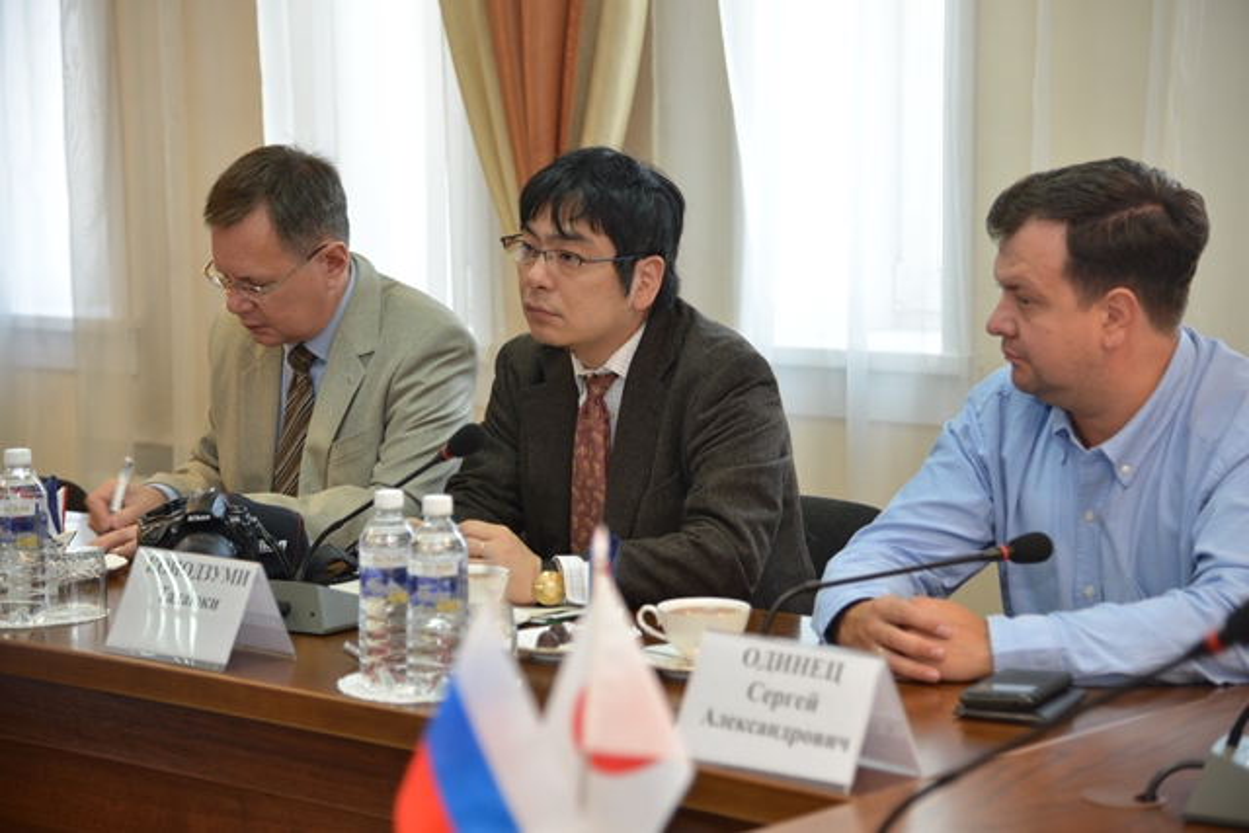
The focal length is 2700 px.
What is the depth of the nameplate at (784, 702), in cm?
245.2
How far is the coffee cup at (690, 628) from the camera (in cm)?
294.8
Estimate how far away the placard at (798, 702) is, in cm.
245.2
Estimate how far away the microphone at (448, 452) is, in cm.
343.9
